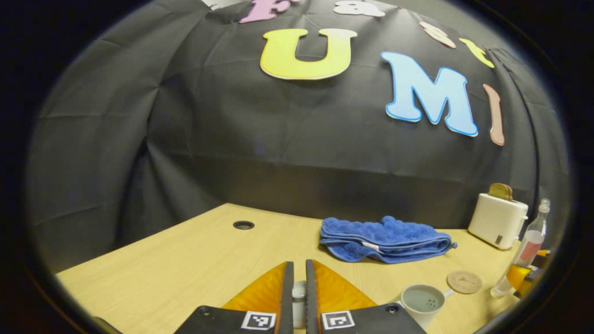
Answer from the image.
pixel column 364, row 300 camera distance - 0.069 m
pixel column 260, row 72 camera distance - 0.560 m
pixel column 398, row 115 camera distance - 0.502 m
